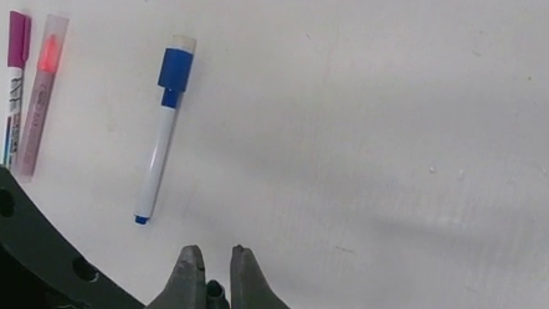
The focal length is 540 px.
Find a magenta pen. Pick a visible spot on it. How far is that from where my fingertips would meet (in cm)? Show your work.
Where the fingertips would meet: pixel (222, 260), depth: about 14.9 cm
Magenta pen: pixel (16, 80), depth: about 38.9 cm
Ahead = object depth - fingertip depth = 38.9 - 14.9 = 24.0 cm
Right of the fingertips: about -15.2 cm
Down from the fingertips: about -10.2 cm
Total distance = sqrt(ahead^2 + right^2 + down^2) = sqrt(24.0^2 + (-15.2)^2 + (-10.2)^2) = 30.2 cm
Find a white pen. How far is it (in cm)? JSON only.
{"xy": [157, 159], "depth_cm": 32.2}
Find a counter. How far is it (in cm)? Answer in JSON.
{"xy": [508, 80], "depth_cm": 22.7}
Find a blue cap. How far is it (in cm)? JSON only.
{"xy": [175, 67], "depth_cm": 30.6}
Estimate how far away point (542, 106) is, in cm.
22.0
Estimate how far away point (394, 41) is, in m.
0.253
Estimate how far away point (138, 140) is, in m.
0.332
